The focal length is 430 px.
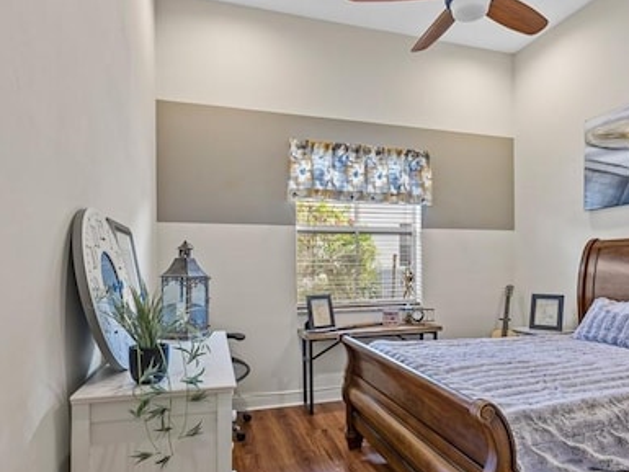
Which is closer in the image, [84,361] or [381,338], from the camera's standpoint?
[84,361]

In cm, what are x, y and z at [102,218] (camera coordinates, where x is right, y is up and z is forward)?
(-82, 6, 177)

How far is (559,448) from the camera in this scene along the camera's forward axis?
151 cm

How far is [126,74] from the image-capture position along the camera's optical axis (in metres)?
2.54

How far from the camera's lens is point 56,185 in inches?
53.9

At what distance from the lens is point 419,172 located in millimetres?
4321

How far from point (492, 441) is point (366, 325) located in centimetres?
259

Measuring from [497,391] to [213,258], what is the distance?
2.67 meters

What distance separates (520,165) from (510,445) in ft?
12.6

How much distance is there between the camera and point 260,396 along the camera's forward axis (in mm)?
3824

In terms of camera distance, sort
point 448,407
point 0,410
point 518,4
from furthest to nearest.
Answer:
point 518,4 → point 448,407 → point 0,410

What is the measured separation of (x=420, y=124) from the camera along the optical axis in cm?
445

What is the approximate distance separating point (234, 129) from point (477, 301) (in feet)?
9.81

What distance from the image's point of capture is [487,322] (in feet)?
14.7

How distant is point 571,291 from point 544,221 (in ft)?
2.53

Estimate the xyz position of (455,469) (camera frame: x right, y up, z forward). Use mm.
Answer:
(582, -963, 1666)

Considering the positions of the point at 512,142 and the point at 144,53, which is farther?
the point at 512,142

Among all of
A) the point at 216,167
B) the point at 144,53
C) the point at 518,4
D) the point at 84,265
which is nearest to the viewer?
the point at 84,265

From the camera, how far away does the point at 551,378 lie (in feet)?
6.64

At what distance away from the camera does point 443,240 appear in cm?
441

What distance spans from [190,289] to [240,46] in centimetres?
269

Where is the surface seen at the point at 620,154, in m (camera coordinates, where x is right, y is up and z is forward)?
(2.51, 0.66, 3.39)

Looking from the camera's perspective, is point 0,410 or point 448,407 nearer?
point 0,410
